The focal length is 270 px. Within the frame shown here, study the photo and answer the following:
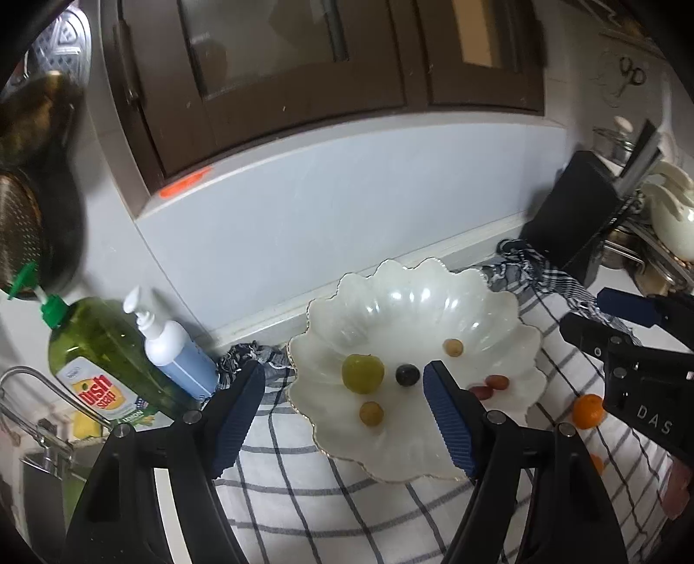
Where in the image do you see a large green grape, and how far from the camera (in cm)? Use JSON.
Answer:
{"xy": [362, 373], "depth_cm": 27.5}

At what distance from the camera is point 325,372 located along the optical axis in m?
0.305

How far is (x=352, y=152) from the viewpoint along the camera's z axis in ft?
0.866

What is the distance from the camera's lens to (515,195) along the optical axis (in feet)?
1.308

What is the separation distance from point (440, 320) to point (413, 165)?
20.8 centimetres

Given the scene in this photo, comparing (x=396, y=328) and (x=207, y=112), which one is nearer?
(x=207, y=112)

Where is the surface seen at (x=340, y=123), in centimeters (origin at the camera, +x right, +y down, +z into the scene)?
(-0.4, -22.2, 29.3)

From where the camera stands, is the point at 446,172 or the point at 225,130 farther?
the point at 446,172

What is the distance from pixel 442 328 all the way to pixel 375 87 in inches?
13.34

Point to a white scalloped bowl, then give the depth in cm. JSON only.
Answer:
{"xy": [417, 304], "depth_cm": 35.8}

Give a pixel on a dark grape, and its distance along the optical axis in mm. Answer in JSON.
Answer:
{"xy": [407, 374], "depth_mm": 282}

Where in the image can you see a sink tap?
(47, 438)

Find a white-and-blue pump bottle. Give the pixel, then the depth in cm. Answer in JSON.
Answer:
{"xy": [174, 352], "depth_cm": 24.9}

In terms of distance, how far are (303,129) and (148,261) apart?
24.5 cm

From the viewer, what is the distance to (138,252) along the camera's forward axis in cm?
23.2

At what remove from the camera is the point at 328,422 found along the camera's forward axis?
0.820ft

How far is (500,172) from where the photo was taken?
35.1cm

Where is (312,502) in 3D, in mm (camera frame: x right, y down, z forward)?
(-33, 218, 218)

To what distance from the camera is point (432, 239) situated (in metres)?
0.390

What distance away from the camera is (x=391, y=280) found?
0.363m

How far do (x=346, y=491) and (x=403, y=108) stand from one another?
48.5 cm

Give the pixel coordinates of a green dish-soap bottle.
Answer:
(100, 356)

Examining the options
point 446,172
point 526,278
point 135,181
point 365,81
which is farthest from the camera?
point 526,278
